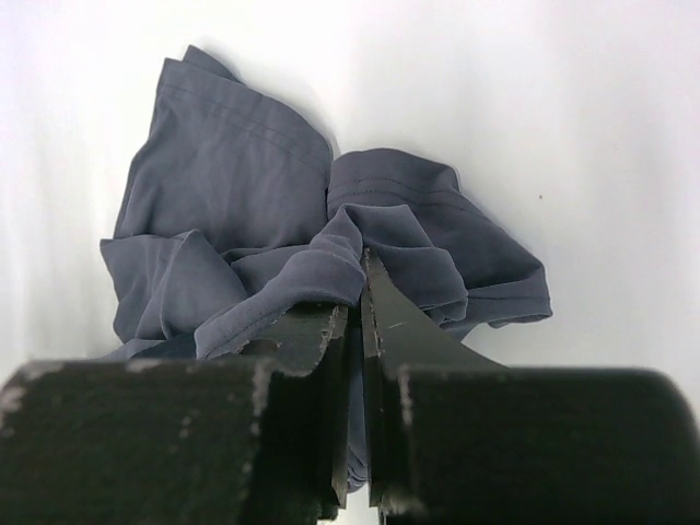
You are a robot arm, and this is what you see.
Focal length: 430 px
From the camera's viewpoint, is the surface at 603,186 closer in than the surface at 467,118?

Yes

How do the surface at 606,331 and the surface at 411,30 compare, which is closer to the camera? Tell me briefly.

Going with the surface at 606,331.

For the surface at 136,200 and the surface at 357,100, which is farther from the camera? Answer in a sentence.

The surface at 136,200 is the farther one.

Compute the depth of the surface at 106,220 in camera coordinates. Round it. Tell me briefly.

Close to 0.33 m.

